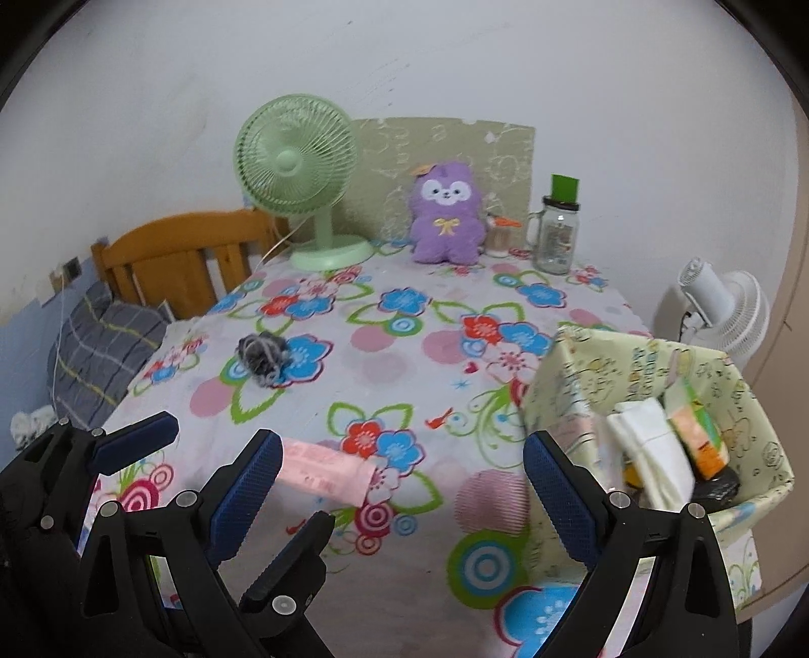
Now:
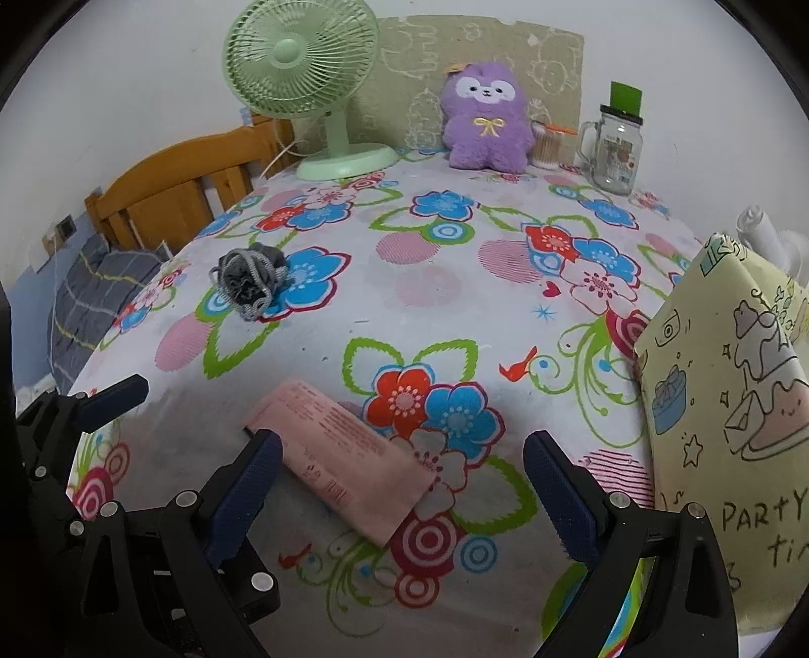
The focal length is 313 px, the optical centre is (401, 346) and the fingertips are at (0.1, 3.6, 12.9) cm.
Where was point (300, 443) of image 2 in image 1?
[297, 467]
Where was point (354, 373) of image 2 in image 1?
[334, 423]
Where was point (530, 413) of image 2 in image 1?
[443, 447]
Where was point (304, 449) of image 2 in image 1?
[300, 470]
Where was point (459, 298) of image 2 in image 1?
[405, 376]
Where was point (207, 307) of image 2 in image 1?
[228, 374]
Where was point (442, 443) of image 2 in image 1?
[385, 463]
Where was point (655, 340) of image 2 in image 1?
[530, 398]
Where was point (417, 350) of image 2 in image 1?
[374, 410]
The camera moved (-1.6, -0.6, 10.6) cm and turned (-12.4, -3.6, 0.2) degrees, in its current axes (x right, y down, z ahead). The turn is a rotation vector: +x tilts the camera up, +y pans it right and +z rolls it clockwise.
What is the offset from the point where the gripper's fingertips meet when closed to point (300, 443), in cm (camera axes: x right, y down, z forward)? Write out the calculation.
Match in image 1: (297, 467)
Lens distortion: too large to triangulate
Depth by eye ≈ 13.2 cm
Right of the camera ≈ -4.6 cm
Down from the camera ≈ 4.4 cm
From the fingertips = (right, down, depth) - fingertips = (-4.6, 4.4, 13.2) - (0.1, 3.6, 12.9) = (-4.7, 0.8, 0.3) cm
Between the fingers? maybe
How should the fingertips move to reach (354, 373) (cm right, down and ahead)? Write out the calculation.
Match in image 1: (334, 423)
Lens distortion: too large to triangulate
Depth by eye ≈ 16.8 cm
Right of the camera = (x - centre x) · depth / focal length = (354 - 401) · 16.8 / 313 = -2.5 cm
Down from the camera = (y - centre y) · depth / focal length = (373 - 346) · 16.8 / 313 = 1.4 cm
From the fingertips = (right, down, depth) - fingertips = (-2.5, 1.4, 16.8) - (0.1, 3.6, 12.9) = (-2.6, -2.2, 3.9) cm
Between the fingers? no
